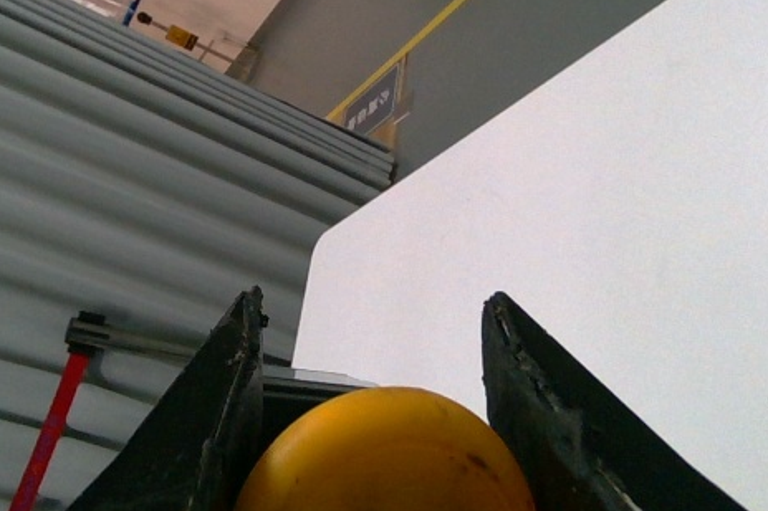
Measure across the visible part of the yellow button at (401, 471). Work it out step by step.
Real size ≈ 3.1 cm
Edge pixels: (252, 471), (520, 471)
Size in pixels = 520 - 252 = 268 px
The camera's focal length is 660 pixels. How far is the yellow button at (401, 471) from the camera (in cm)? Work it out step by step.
Distance = focal length · real size / size in pixels = 660 · 3.1 / 268 = 7.6 cm
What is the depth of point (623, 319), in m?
0.402
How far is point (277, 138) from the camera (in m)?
2.165
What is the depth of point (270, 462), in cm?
7.4
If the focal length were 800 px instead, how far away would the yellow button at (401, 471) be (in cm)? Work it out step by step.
Distance = focal length · real size / size in pixels = 800 · 3.1 / 268 = 9.3 cm
